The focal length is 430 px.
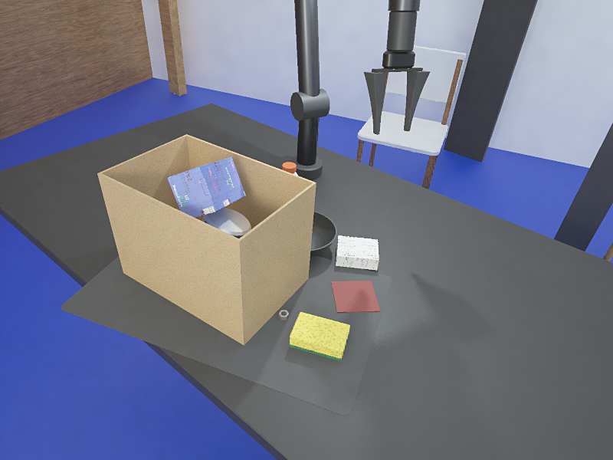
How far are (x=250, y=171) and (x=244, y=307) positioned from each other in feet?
0.852

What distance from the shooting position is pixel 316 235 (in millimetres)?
954

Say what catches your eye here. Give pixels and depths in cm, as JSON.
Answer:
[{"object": "sponge", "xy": [319, 336], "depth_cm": 70.4}, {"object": "tile", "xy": [355, 297], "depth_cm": 81.7}, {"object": "box", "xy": [207, 188], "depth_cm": 66.0}]

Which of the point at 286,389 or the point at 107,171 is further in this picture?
the point at 107,171

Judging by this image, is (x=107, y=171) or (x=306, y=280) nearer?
(x=107, y=171)

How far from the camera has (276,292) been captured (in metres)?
0.747

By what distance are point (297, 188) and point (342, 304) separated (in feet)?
0.760

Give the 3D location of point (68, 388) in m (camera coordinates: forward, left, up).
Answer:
(1.516, 0.840, -0.559)

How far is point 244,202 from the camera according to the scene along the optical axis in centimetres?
84.2

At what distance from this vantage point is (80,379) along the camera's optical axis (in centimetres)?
154.7

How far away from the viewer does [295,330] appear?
0.711 metres

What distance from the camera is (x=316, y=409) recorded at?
63.1 centimetres

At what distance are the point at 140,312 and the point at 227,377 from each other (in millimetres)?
212

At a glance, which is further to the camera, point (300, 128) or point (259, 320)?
point (300, 128)

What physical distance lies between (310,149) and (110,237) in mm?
531

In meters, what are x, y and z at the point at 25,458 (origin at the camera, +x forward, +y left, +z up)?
(1.321, 0.865, -0.702)

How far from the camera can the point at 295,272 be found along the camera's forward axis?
30.98 inches

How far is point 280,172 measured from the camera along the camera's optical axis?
2.461ft
